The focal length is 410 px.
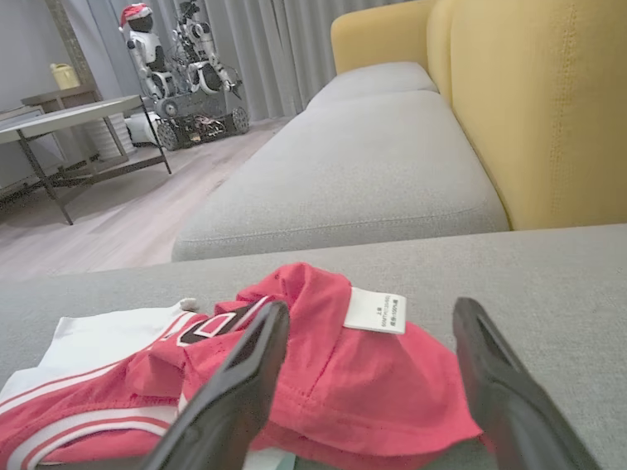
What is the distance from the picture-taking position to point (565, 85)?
451mm

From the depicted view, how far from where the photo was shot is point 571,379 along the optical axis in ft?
0.73

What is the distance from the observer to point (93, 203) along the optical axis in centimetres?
237.0

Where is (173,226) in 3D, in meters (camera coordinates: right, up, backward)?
(-0.574, 0.030, -1.789)

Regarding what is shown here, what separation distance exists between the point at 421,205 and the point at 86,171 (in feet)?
9.25

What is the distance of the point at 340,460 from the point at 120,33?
14.520 feet

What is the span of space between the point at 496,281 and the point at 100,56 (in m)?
4.35

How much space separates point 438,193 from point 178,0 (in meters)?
3.78

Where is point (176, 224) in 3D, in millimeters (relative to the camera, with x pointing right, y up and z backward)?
(-569, 38, -1805)

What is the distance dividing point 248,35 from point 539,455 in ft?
13.20

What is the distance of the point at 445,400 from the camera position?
199 mm

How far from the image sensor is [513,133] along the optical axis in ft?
1.90

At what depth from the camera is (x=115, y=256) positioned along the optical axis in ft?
5.32

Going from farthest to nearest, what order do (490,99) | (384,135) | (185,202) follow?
1. (185,202)
2. (384,135)
3. (490,99)

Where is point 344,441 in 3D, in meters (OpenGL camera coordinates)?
(0.014, -0.095, -0.178)

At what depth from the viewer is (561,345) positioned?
24.7cm

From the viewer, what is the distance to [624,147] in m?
0.44

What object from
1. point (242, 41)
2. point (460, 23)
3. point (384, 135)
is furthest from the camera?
point (242, 41)

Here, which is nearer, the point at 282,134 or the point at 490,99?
the point at 490,99

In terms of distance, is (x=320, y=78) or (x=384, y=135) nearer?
(x=384, y=135)

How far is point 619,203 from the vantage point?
469 millimetres

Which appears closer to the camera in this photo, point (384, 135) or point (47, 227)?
point (384, 135)

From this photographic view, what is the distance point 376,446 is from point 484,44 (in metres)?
0.81
